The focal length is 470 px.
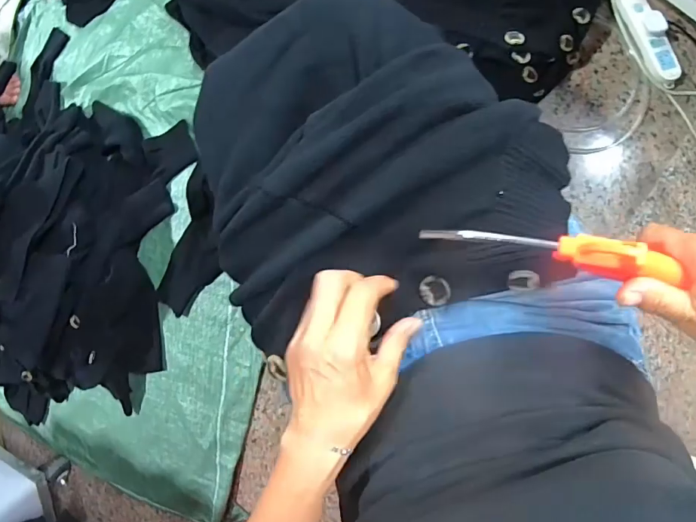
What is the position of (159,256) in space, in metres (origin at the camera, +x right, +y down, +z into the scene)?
(-0.368, -0.016, 0.855)

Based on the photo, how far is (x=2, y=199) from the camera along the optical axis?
0.657m

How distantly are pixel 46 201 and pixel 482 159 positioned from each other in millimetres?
724

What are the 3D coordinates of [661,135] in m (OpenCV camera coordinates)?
(0.504, -0.225, 0.617)

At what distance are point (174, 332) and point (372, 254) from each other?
25.32 inches

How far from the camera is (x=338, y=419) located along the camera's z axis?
1.001 ft

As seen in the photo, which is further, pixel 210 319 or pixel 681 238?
pixel 210 319

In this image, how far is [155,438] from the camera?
3.050 ft

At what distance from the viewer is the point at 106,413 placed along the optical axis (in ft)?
3.118

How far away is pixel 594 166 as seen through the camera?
0.654m

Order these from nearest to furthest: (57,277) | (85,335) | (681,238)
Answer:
(681,238) → (57,277) → (85,335)

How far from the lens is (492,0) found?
57.7cm

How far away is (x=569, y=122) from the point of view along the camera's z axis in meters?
0.667

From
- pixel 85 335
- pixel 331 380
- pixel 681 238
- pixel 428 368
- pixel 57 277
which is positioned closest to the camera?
pixel 681 238

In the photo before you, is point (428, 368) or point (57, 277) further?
point (57, 277)

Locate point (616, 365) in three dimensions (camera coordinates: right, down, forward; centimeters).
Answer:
(21.9, 8.2, 32.6)

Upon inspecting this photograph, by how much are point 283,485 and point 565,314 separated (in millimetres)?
264

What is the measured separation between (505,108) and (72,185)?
0.717 metres

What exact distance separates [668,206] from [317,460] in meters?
0.683

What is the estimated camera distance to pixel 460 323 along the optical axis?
1.192 feet

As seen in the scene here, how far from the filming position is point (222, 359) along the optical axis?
34.11 inches

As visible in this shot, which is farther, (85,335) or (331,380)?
(85,335)

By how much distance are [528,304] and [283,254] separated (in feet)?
0.671
